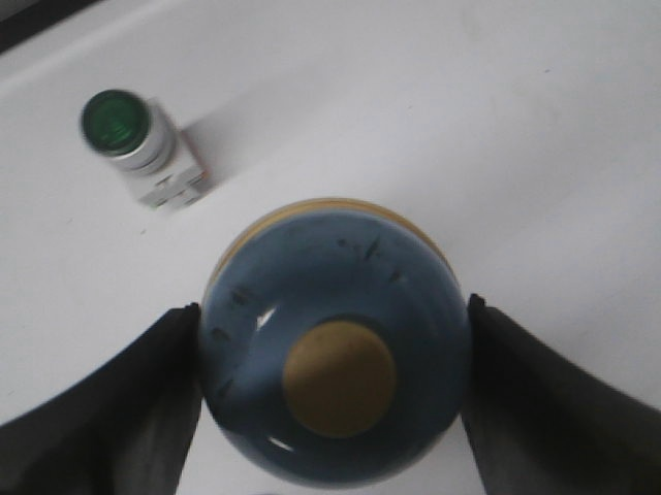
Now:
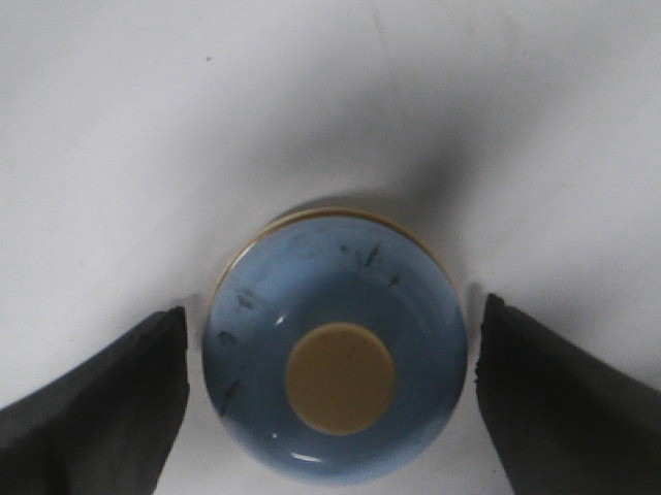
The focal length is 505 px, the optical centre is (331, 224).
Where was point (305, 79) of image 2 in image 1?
[450, 121]
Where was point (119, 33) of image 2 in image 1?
[367, 89]
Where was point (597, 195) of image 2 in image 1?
[586, 193]
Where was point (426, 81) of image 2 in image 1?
[508, 130]
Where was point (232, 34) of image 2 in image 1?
[419, 96]
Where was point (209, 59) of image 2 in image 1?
[406, 106]
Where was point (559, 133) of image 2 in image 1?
[569, 162]
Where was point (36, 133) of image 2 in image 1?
[322, 127]
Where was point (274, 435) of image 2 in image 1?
moved
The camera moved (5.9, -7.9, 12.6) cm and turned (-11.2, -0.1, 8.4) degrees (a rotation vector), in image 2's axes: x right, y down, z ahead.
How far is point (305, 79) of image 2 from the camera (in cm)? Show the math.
Same point in image 1: (450, 121)
Lens distortion: small
Corrected for the turn = (450, 121) rotated by (11.2, 0.1, -8.4) degrees = (434, -5)
Parallax in x = 434 - 305 = 129 px
Pixels from centre = 434 - 331 = 103 px
Depth = (focal length * move right - pixels from centre * move ahead) / parallax = (505 * 5.9 - 103 * 12.6) / 129 = (2979.5 - 1297.8) / 129 = 1681.7 / 129 = 13.0 cm
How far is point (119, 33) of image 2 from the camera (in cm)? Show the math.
Same point in image 1: (367, 89)
Lens distortion: small
Corrected for the turn = (367, 89) rotated by (11.2, 0.1, -8.4) degrees = (341, -28)
Parallax in x = 341 - 119 = 222 px
Pixels from centre = 341 - 331 = 10 px
Depth = (focal length * move right - pixels from centre * move ahead) / parallax = (505 * 5.9 - 10 * 12.6) / 222 = (2979.5 - 126) / 222 = 2853.5 / 222 = 12.9 cm
